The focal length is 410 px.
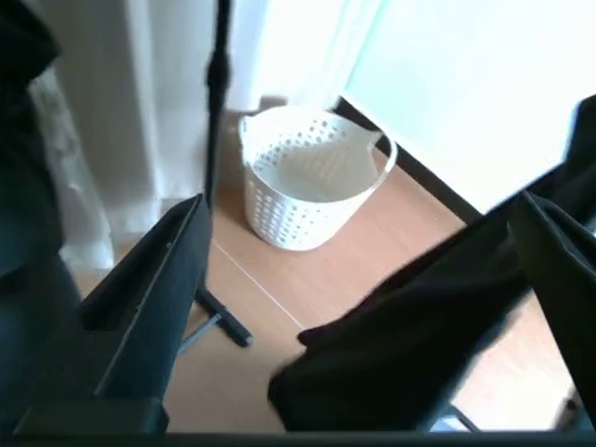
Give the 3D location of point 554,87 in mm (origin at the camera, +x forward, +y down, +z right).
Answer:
(1109, -400, 751)

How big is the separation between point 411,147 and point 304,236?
2.197ft

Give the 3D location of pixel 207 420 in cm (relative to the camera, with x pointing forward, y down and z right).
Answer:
(102.5, 49.5, -22.4)

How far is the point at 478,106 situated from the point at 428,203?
450 mm

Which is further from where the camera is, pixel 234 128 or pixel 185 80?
pixel 234 128

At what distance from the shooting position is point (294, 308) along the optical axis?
124.5cm

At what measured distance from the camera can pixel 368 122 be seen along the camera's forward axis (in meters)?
1.699

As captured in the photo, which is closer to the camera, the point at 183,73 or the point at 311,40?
the point at 183,73

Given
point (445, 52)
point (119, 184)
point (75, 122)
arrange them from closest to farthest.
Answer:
point (75, 122) < point (119, 184) < point (445, 52)

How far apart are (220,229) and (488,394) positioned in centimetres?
101.0

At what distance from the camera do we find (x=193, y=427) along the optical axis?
1005mm

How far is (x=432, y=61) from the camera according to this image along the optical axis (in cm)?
134.3

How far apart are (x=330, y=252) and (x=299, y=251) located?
111 millimetres

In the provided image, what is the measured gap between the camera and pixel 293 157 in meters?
1.446

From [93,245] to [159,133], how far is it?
33.2 centimetres

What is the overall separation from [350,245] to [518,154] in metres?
0.649

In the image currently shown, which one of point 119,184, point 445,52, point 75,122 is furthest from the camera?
point 445,52

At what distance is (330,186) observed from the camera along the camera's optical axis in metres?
1.467

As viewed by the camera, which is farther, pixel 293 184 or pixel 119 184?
pixel 293 184

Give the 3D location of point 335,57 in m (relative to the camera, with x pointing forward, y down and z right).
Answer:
(1.429, -0.594, 0.137)

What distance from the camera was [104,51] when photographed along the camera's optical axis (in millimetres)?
710

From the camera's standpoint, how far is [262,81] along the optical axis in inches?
46.68

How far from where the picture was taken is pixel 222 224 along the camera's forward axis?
1344mm
